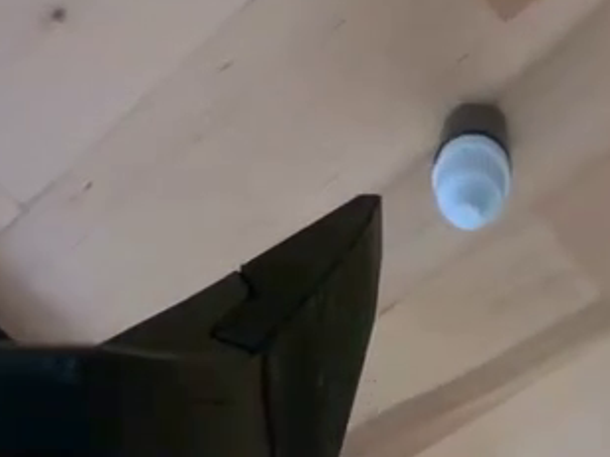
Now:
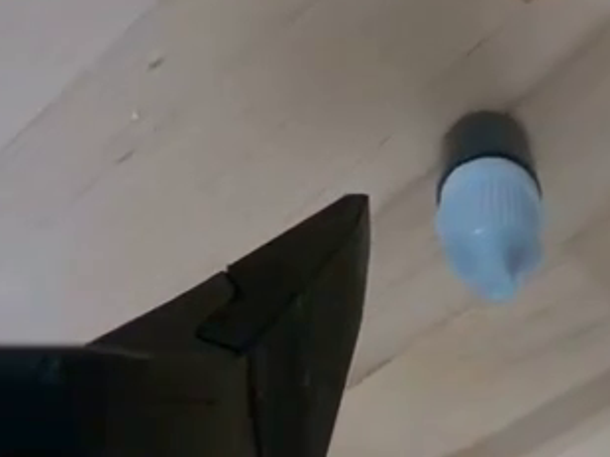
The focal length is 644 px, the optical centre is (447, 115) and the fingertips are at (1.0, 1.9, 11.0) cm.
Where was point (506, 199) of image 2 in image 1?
[486, 170]
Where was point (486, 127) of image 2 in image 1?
[473, 115]
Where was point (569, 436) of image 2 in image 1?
[541, 369]
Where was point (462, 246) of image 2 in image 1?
[452, 208]
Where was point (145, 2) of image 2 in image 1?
[218, 22]
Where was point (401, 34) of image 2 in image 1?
[408, 45]
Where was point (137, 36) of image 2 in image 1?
[211, 47]
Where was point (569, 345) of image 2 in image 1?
[537, 292]
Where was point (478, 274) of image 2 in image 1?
[464, 231]
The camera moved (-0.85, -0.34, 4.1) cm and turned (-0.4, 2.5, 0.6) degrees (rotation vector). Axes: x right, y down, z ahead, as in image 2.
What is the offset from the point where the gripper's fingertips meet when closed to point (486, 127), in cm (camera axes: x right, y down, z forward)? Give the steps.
In image 1: (473, 115)
Lens distortion: small
Without the rotation = (473, 115) rotated by (0.4, -2.5, -0.6) degrees = (445, 110)
Parallax in x = 445 − 486 = -41 px
Pixels from centre = 445 − 447 = -2 px
Depth = (focal length × move right − pixels from centre × move ahead) / parallax = (644 × (-0.85) − (-2) × 4.1) / (-41) = (-547.4 − (-8.2)) / (-41) = -539.2 / (-41) = 13.2 cm
Right of the camera = (x − centre x) × depth / focal length = (486 − 447) × 13.2 / 644 = 0.8 cm
Down from the camera = (y − centre y) × depth / focal length = (127 − 115) × 13.2 / 644 = 0.2 cm
From the fingertips = (right, down, depth) − fingertips = (0.8, 0.2, 13.2) − (1.0, 1.9, 11.0) = (-0.2, -1.7, 2.2) cm
Between the fingers? no
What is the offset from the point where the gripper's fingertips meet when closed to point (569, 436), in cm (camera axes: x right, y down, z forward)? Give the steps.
In image 1: (541, 369)
Lens distortion: small
Without the rotation = (541, 369) rotated by (0.4, -2.5, -0.6) degrees = (515, 362)
Parallax in y = 362 − 436 = -74 px
Pixels from centre = 362 − 115 = 247 px
Depth = (focal length × move down − pixels from centre × move ahead) / parallax = (644 × (-0.34) − 247 × 4.1) / (-74) = (-218.96 − 1012.7) / (-74) = -1231.66 / (-74) = 16.6 cm
Right of the camera = (x − centre x) × depth / focal length = (569 − 447) × 16.6 / 644 = 3.1 cm
Down from the camera = (y − centre y) × depth / focal length = (436 − 115) × 16.6 / 644 = 8.3 cm
From the fingertips = (right, down, depth) − fingertips = (3.1, 8.3, 16.6) − (1.0, 1.9, 11.0) = (2.1, 6.4, 5.6) cm
Between the fingers? no
